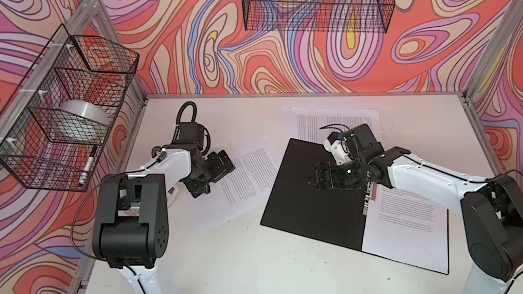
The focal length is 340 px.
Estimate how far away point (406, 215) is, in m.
0.946
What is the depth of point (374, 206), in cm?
96.1
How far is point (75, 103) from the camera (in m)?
0.757
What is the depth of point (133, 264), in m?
0.527
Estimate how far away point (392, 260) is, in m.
0.863
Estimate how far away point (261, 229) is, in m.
0.921
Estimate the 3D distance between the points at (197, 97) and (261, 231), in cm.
58.5
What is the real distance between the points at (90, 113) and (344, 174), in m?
0.580
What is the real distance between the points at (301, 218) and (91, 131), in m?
0.550
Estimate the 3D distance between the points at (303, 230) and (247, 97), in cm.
56.6
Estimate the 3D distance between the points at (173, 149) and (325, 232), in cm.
44.8
